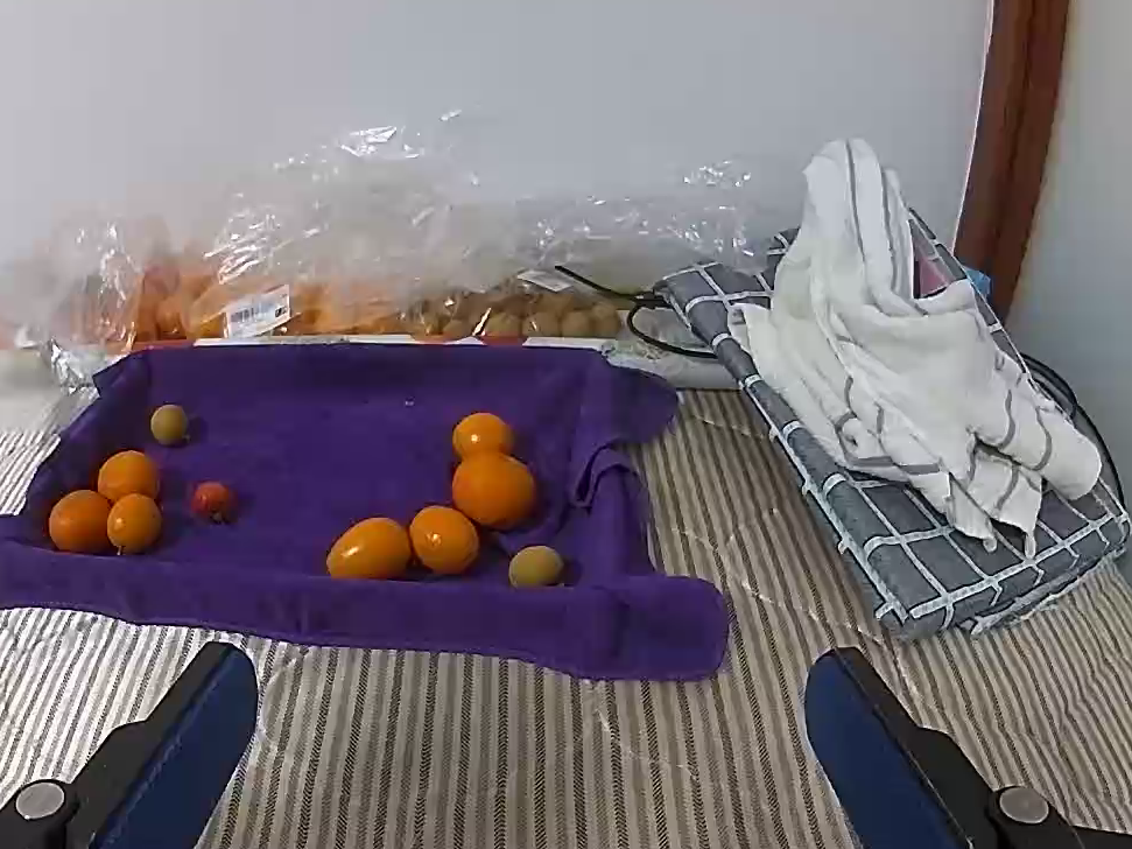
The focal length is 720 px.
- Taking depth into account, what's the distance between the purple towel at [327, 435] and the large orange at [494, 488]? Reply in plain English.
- Best guess: 14.1 cm.
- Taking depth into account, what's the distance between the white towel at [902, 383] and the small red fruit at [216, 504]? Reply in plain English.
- Best guess: 38.5 cm.
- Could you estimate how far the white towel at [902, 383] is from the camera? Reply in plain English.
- That's 35.7 cm.
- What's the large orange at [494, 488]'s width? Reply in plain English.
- Probably around 4.2 cm.
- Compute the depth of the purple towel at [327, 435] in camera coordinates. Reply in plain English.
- It's roughly 44.0 cm from the lens.
